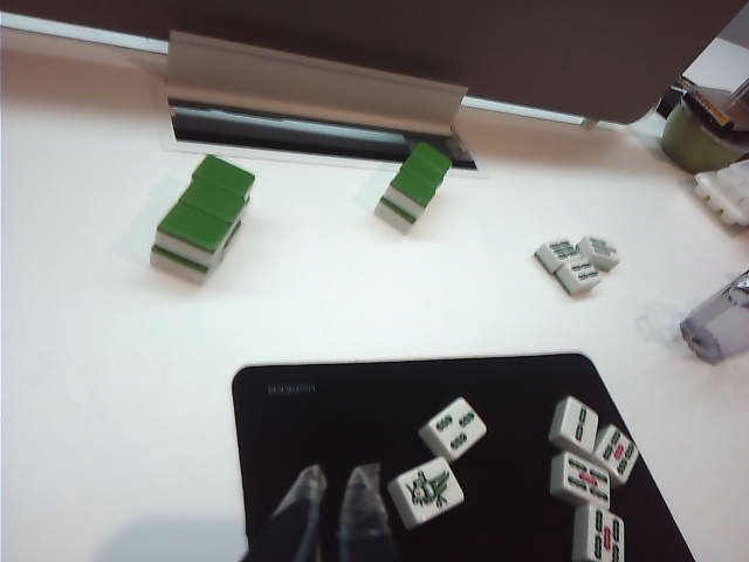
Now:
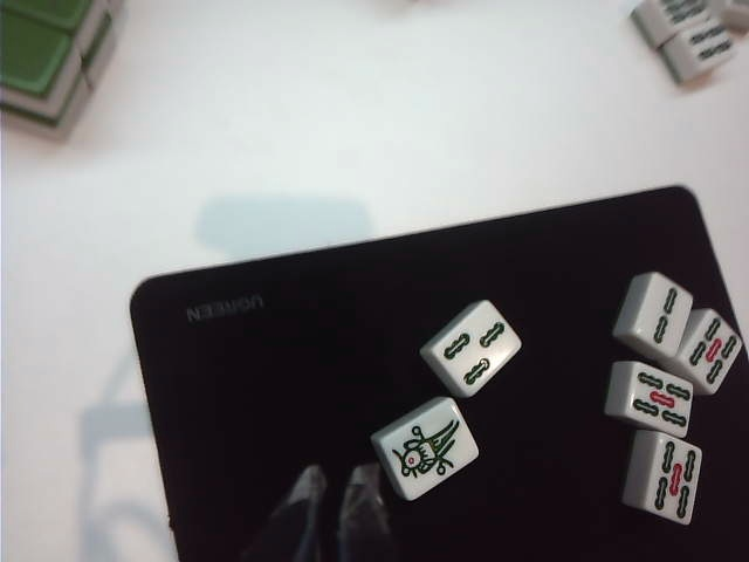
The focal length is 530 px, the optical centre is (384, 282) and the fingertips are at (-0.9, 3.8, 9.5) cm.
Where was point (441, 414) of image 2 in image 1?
[437, 466]
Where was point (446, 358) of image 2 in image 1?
[438, 430]
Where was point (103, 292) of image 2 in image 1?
[217, 373]
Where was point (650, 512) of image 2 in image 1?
[591, 559]
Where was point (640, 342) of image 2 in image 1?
[567, 440]
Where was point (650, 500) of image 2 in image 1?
[590, 551]
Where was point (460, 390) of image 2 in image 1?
[449, 453]
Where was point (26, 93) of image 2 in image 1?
[203, 250]
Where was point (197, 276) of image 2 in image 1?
[275, 369]
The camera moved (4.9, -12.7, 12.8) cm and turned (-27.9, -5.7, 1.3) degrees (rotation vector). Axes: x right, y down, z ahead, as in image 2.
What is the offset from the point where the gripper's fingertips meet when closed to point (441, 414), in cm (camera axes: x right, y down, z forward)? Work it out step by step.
Match in image 1: (437, 466)
Lens distortion: small
Without the rotation = (437, 466) rotated by (27.9, 5.7, -1.3) degrees = (490, 199)
Shift in y = 199 - 414 = -215 px
Pixels from centre = 199 - 282 = -83 px
Depth = (focal length * move down - pixels from centre * move ahead) / shift = (530 * (-12.7) - (-83) * 12.8) / (-215) = (-6731 - (-1062.4)) / (-215) = -5668.6 / (-215) = 26.4 cm
Right of the camera = (x - centre x) * depth / focal length = (441 - 384) * 26.4 / 530 = 2.8 cm
Down from the camera = (y - centre y) * depth / focal length = (414 - 282) * 26.4 / 530 = 6.6 cm
Offset = (right, down, depth) - fingertips = (2.8, 6.6, 26.4) - (-0.9, 3.8, 9.5) = (3.7, 2.8, 16.9) cm
Between the fingers? no
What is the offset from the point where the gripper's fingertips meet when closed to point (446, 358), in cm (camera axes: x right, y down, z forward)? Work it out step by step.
Match in image 1: (438, 430)
Lens distortion: small
Without the rotation = (438, 430) rotated by (27.9, 5.7, -1.3) degrees = (492, 165)
Shift in y = 165 - 358 = -193 px
Pixels from centre = 165 - 282 = -117 px
Depth = (focal length * move down - pixels from centre * move ahead) / shift = (530 * (-12.7) - (-117) * 12.8) / (-193) = (-6731 - (-1497.6)) / (-193) = -5233.4 / (-193) = 27.1 cm
Right of the camera = (x - centre x) * depth / focal length = (446 - 384) * 27.1 / 530 = 3.2 cm
Down from the camera = (y - centre y) * depth / focal length = (358 - 282) * 27.1 / 530 = 3.9 cm
Offset = (right, down, depth) - fingertips = (3.2, 3.9, 27.1) - (-0.9, 3.8, 9.5) = (4.1, 0.1, 17.6) cm
Between the fingers? no
